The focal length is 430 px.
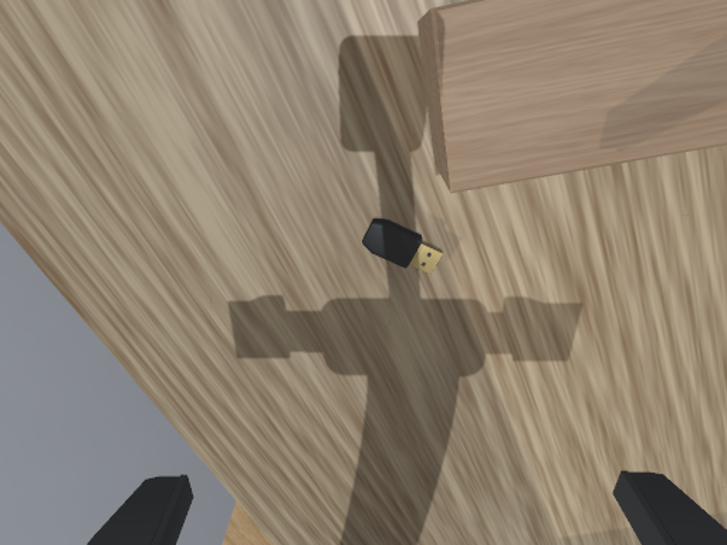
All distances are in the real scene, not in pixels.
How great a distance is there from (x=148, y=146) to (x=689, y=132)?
202mm

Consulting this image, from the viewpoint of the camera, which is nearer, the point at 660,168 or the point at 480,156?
the point at 480,156

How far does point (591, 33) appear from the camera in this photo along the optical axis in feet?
0.40

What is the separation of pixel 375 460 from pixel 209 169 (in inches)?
7.65

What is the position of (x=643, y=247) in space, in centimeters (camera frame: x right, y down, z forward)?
(13.0, -1.2, 20.2)

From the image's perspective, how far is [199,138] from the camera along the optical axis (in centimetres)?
18.7

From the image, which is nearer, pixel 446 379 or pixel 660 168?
pixel 660 168

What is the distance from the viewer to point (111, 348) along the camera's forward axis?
0.779 ft

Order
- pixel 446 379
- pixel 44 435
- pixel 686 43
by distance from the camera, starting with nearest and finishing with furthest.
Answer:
pixel 686 43, pixel 446 379, pixel 44 435

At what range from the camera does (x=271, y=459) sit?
0.27m

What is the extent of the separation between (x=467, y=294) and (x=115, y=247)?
0.569 ft

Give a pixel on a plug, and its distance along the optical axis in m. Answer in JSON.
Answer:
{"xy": [401, 246], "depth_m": 0.197}

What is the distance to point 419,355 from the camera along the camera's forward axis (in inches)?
9.18

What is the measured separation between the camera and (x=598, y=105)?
0.13 m

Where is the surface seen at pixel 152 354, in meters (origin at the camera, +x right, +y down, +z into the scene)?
(-0.116, 0.045, 0.238)

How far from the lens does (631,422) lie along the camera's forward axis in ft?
0.82

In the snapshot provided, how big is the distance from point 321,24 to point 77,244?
0.504ft

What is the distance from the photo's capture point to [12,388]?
42.6 cm

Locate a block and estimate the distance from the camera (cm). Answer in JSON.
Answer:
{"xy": [570, 84], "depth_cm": 12.9}
